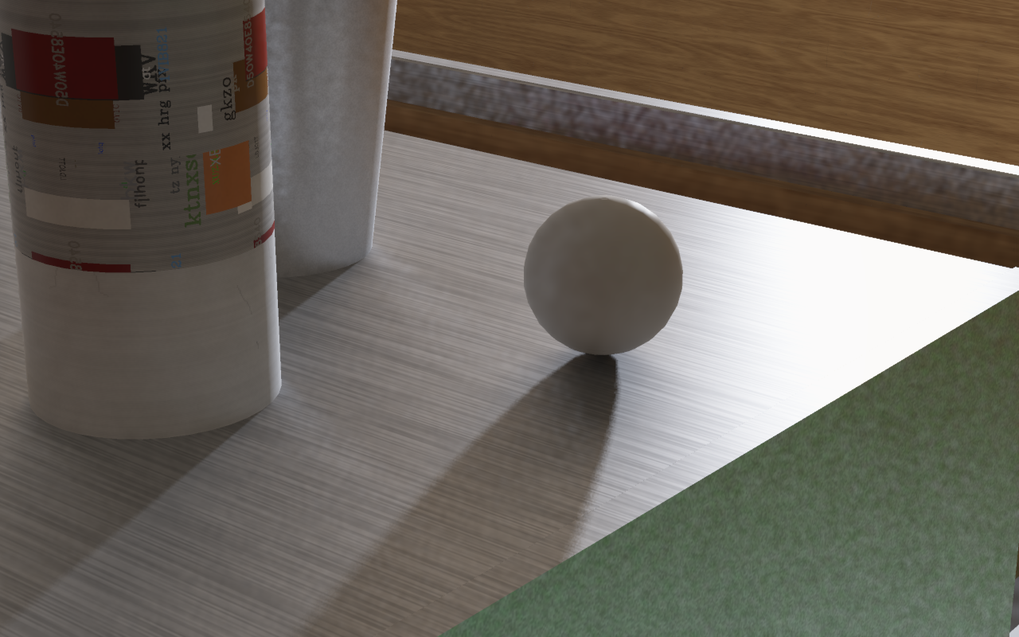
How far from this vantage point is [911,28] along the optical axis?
3.645 meters

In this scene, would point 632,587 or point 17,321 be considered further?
point 17,321

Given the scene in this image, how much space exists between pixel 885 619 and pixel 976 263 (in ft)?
0.361

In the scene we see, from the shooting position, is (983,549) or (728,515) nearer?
(728,515)

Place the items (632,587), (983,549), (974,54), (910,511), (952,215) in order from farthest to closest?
(974,54) → (952,215) → (983,549) → (910,511) → (632,587)

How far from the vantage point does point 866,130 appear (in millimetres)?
3769

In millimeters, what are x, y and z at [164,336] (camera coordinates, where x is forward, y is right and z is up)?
(434, -77, -4)

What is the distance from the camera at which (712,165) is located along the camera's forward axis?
0.762 m

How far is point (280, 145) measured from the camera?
528 mm

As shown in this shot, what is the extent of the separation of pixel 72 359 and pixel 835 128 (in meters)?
3.478

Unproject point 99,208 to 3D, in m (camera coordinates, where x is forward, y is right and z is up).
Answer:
(0.423, -0.089, 0.024)

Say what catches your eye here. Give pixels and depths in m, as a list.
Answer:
- ball (603,275): 0.467 m

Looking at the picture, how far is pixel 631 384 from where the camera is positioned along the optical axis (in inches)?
18.59

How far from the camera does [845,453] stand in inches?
18.63

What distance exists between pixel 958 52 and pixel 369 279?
3204 millimetres

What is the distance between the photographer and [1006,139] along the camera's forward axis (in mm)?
3572

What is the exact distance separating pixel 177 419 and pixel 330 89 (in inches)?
4.82

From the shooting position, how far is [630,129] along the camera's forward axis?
0.782 meters
